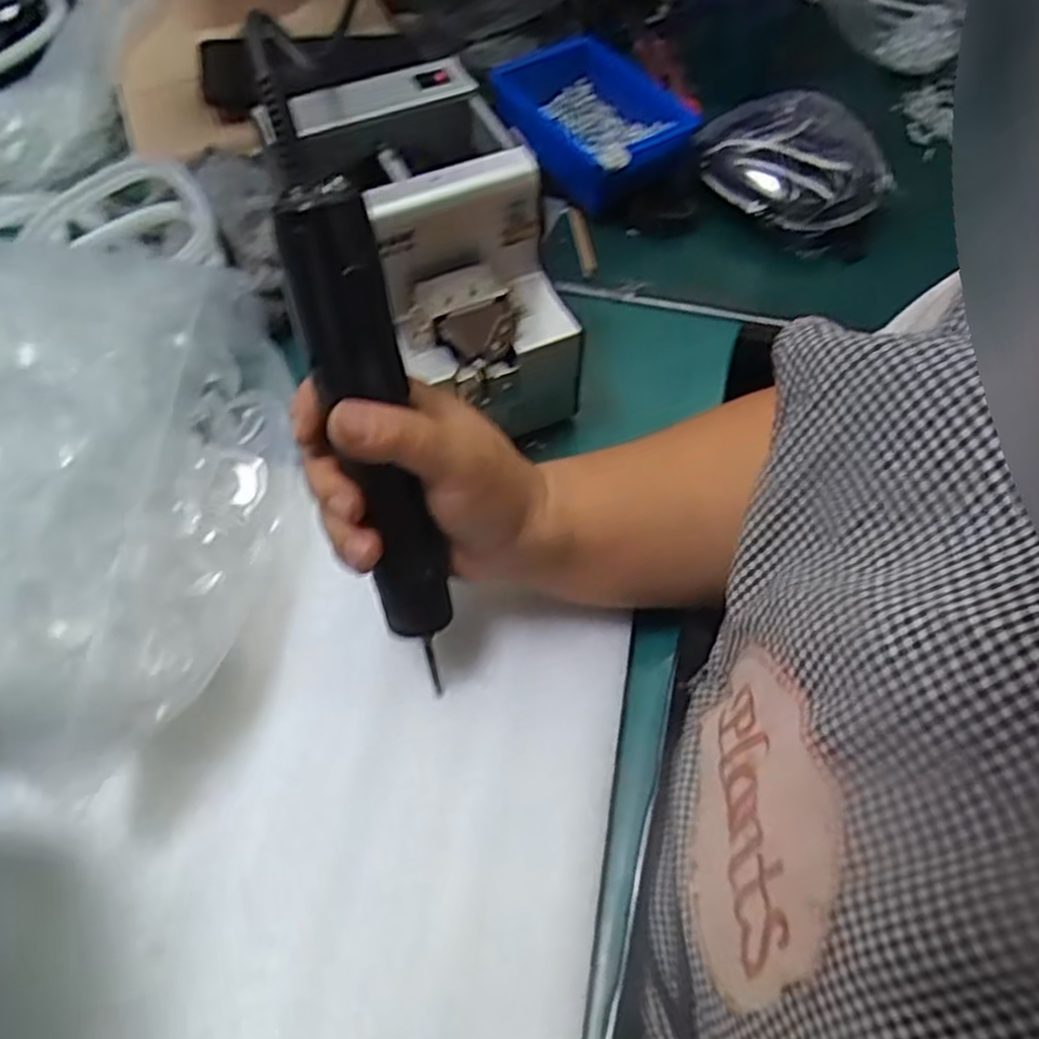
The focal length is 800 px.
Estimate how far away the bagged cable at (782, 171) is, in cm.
59.6
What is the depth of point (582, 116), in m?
0.607
